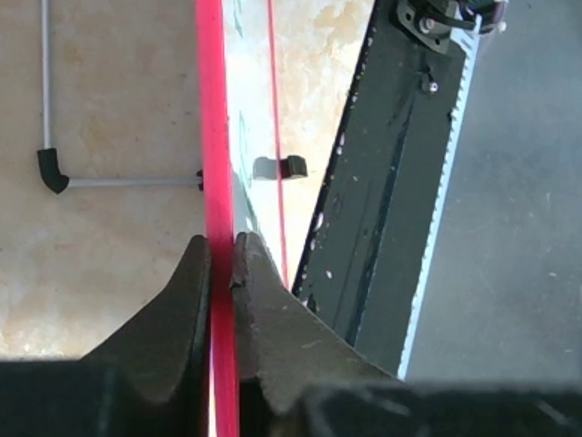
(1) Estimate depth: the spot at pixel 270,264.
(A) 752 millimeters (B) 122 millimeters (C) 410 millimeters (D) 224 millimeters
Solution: (B) 122 millimeters
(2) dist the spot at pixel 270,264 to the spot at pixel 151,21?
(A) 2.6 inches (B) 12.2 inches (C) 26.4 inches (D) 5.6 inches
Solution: (B) 12.2 inches
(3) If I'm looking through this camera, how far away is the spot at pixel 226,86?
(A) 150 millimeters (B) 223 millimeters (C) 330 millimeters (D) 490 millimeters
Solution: (A) 150 millimeters
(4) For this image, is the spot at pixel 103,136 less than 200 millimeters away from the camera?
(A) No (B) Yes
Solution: (A) No
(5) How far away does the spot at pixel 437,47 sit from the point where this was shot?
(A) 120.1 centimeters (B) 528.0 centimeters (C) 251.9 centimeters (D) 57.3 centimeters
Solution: (D) 57.3 centimeters
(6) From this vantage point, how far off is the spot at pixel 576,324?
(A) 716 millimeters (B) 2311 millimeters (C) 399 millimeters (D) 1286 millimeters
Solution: (A) 716 millimeters
